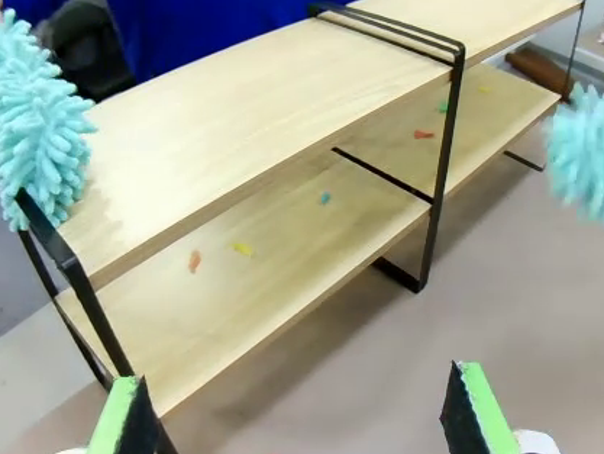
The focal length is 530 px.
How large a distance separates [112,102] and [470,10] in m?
0.460

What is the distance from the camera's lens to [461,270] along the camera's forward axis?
74.9 cm

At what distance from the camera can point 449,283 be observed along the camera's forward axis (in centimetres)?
73.2

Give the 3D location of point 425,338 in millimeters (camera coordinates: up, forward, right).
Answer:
(-145, 662, 161)

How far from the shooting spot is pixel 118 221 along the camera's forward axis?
0.342 m

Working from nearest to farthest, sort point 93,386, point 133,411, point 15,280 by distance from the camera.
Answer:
point 133,411
point 93,386
point 15,280

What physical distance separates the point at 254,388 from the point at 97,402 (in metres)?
0.196

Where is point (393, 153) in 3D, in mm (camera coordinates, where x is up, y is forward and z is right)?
(100, 694, 122)

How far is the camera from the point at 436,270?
75.0 cm

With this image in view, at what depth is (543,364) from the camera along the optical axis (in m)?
0.622

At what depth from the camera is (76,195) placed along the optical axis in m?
0.365

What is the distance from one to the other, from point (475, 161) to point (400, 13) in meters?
0.219

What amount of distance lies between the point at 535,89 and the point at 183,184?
70.0cm

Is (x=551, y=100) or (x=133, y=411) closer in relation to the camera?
(x=133, y=411)

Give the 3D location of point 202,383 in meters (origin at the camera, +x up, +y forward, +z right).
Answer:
(-0.139, 0.450, -0.089)

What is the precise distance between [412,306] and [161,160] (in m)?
0.435

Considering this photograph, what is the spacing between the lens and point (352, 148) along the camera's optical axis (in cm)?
70.4

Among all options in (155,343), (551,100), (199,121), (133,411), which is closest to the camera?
(133,411)

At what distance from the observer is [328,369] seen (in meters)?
0.635

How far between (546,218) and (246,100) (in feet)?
1.969

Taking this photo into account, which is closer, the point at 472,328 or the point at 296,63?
the point at 296,63

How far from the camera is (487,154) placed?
688 mm

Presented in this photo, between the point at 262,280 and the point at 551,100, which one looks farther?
the point at 551,100
